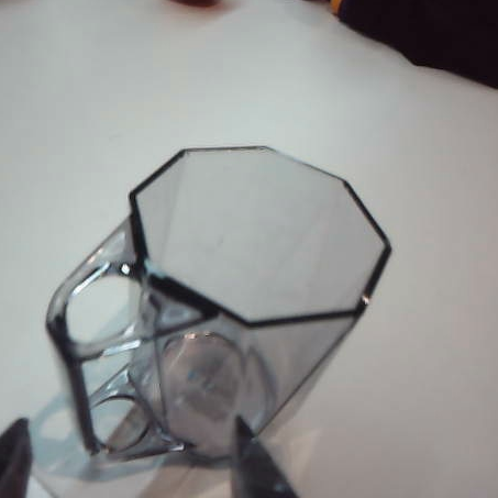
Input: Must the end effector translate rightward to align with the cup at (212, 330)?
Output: Yes.
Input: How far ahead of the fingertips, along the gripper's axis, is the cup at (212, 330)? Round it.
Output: 4 centimeters forward.
